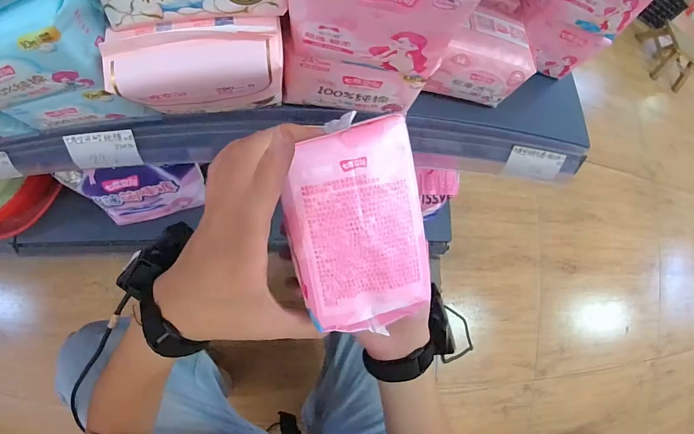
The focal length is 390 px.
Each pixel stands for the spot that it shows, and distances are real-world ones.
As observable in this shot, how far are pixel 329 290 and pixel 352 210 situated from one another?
0.139 feet

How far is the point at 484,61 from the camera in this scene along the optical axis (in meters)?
0.26

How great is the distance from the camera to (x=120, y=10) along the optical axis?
0.16m

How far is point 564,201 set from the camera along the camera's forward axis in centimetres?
95.8

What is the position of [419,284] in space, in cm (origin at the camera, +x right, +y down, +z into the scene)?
(3.9, 3.5, 20.6)

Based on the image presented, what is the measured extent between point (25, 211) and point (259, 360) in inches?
22.62

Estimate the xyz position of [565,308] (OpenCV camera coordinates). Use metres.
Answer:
(0.584, 0.211, 0.896)

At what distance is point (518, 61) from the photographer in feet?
0.86

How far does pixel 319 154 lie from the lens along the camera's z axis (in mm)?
186

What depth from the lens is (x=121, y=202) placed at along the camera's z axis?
21.24 inches

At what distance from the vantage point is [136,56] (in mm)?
173

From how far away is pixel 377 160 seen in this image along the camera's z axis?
0.19 metres

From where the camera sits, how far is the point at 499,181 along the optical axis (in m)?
0.92

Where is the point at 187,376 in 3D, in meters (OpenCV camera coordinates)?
(-0.196, 0.198, 0.434)

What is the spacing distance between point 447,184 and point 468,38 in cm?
33.8

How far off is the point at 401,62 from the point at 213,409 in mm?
446
